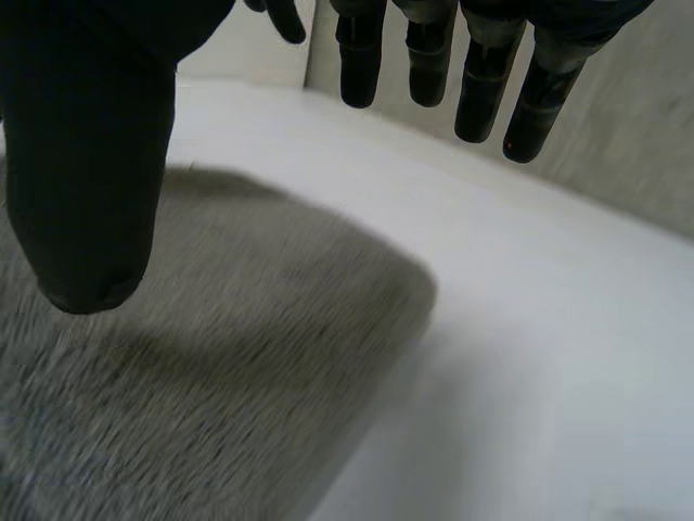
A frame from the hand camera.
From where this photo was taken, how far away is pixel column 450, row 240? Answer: 15.1 in.
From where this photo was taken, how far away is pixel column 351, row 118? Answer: 29.7 in.
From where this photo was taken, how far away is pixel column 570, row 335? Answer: 11.4 in.
